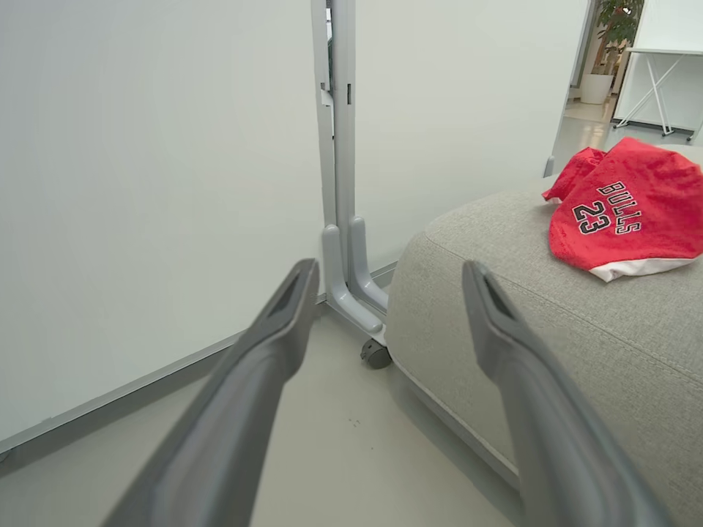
Input: How far is point column 3, row 394 from me, looking through this camera? A rough figure will do.
Output: ~49 cm.
Input: Which has the larger depth value, point column 261, row 38 or the caster located at column 375, row 353?
Output: The caster located at column 375, row 353.
Input: From the camera's point of view, which is nearer: point column 606, row 355 or point column 526, row 417?
Output: Point column 526, row 417.
Input: Give me the depth of point column 626, row 176. A rough figure will do.
Output: ~36 cm.
Input: What is the depth value of point column 359, row 93? A rough figure will do.
Output: ~65 cm.
Input: How far do you reckon the caster located at column 375, row 353 is from point column 3, row 394? A rough figure will do.
Output: ~54 cm.
